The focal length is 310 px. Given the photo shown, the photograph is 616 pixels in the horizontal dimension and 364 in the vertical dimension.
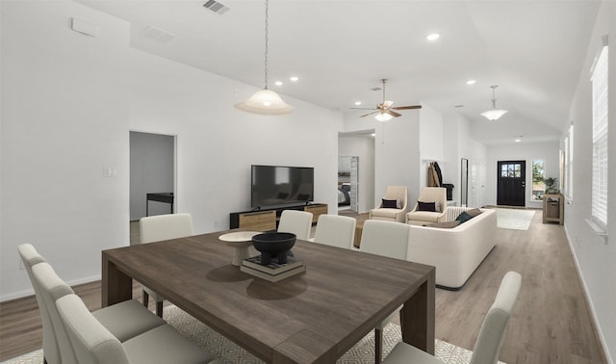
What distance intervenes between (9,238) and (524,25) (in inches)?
214

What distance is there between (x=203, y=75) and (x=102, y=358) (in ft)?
17.1

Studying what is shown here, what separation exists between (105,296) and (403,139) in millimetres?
6902

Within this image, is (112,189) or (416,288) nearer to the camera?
(416,288)

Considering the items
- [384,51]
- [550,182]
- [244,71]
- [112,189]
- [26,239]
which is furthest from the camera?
[550,182]

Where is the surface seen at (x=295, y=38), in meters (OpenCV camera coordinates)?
(-0.17, -1.87, 3.98)

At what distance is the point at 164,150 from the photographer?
26.4ft

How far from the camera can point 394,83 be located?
5879 millimetres

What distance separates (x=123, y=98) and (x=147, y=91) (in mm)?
879

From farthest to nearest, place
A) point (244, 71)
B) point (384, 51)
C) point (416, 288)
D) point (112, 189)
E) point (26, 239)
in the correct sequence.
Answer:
point (244, 71) → point (384, 51) → point (112, 189) → point (26, 239) → point (416, 288)

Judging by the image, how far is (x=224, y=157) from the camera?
563cm

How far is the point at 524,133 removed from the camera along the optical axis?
9898mm

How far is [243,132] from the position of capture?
235 inches

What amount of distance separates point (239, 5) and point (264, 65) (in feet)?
5.59

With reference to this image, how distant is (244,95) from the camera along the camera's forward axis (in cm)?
591

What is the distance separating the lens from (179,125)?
4.93 metres

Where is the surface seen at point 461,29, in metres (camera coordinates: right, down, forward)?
(1.85, -1.84, 3.69)

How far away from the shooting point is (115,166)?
12.0 ft

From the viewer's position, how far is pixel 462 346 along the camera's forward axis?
2217 millimetres

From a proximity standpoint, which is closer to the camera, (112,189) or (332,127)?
(112,189)

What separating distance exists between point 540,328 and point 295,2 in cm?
370

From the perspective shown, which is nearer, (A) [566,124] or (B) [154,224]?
(B) [154,224]

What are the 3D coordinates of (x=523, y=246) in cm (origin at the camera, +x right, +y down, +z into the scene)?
(378, 112, 538)
